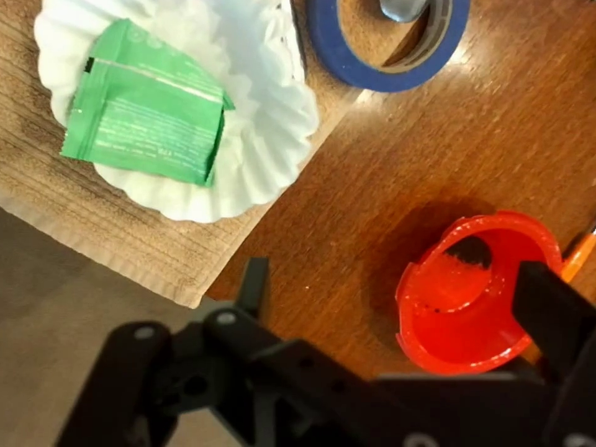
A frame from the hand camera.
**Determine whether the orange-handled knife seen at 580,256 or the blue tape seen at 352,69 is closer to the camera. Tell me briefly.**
It looks like the blue tape is nearer.

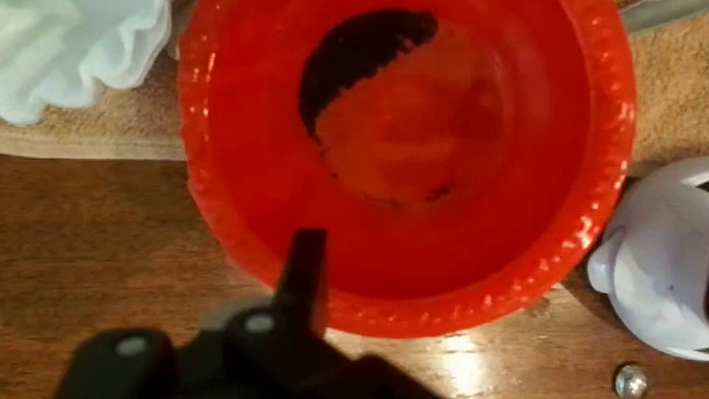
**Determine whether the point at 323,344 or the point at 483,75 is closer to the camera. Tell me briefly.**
It looks like the point at 323,344 is nearer.

